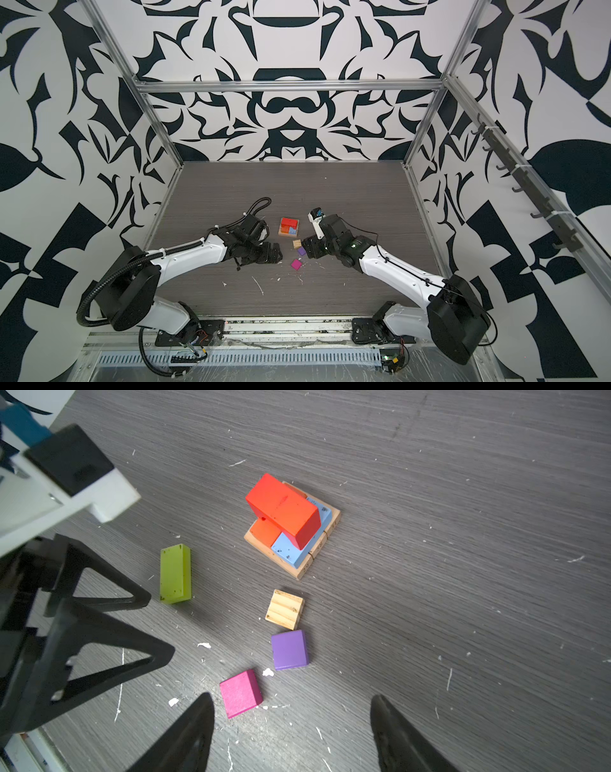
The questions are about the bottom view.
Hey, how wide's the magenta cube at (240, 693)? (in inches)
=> 1.3 inches
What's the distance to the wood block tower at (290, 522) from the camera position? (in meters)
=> 0.170 meters
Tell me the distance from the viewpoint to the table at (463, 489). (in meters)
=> 0.205 meters
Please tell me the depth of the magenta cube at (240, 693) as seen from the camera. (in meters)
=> 0.192 meters
